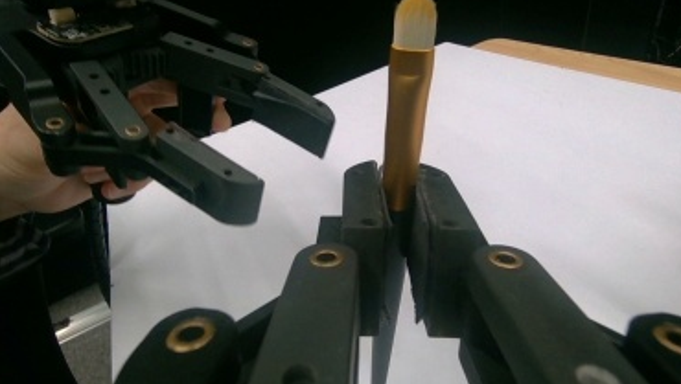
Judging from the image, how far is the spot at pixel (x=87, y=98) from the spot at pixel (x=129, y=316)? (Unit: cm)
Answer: about 18.3 cm
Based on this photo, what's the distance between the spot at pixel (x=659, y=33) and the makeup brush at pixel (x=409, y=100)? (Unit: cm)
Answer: about 177.7 cm
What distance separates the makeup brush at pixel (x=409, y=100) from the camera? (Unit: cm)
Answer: about 8.5 cm
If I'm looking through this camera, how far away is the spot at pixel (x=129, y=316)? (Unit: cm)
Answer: about 27.7 cm
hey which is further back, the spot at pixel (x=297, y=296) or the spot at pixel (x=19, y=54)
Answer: the spot at pixel (x=19, y=54)
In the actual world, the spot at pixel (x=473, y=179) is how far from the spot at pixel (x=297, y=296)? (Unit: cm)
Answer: about 27.5 cm
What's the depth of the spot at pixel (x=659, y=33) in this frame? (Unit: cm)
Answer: about 135.0 cm
